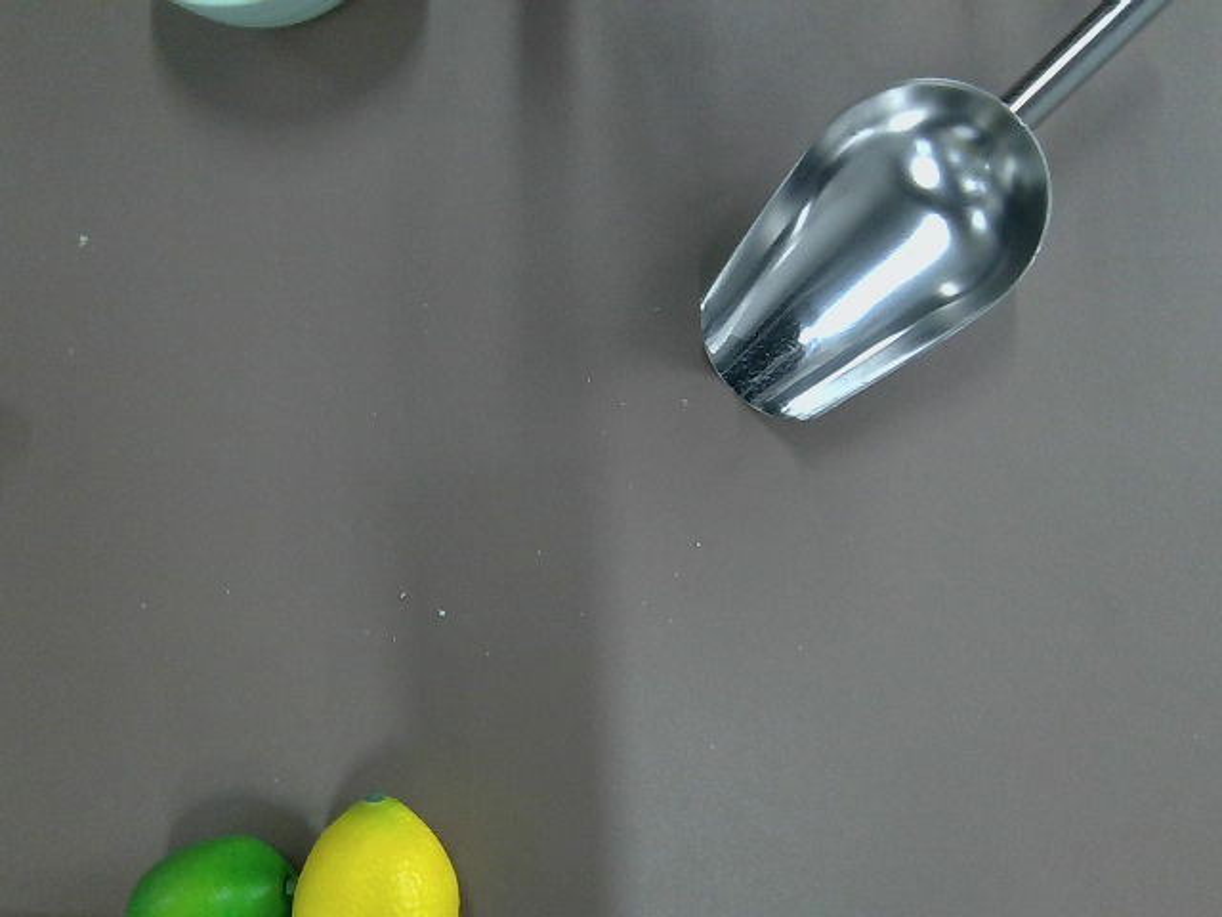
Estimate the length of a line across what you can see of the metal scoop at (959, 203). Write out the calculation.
Actual size ≈ 9.5 cm
Endpoints: (852, 107), (1028, 265)
Size in pixels = √((1028 − 852)² + (265 − 107)²) = 237 px
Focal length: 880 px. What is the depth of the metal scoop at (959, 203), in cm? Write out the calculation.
Depth = focal length × actual size ÷ size in pixels = 880 × 9.5 ÷ 237 = 35.3 cm
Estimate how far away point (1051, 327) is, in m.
0.381
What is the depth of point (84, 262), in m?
0.421
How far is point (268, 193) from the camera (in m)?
0.414
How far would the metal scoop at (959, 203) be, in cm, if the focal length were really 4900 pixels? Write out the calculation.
Depth = focal length × actual size ÷ size in pixels = 4900 × 9.5 ÷ 237 = 196.4 cm
